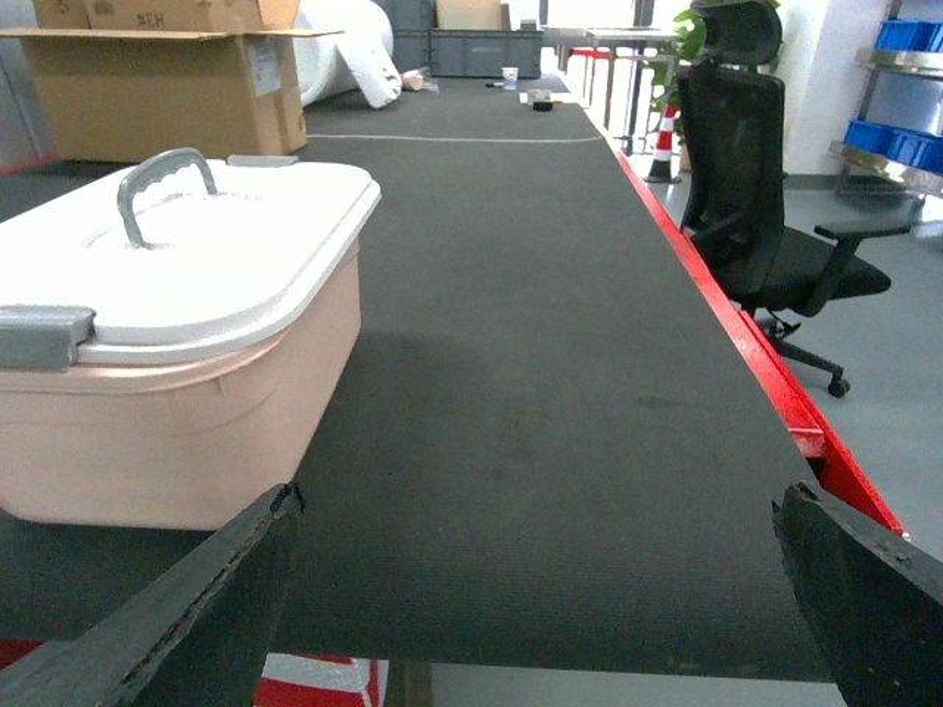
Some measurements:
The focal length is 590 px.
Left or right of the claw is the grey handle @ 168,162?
Left, no doubt.
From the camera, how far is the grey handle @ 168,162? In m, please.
0.407 m or so.
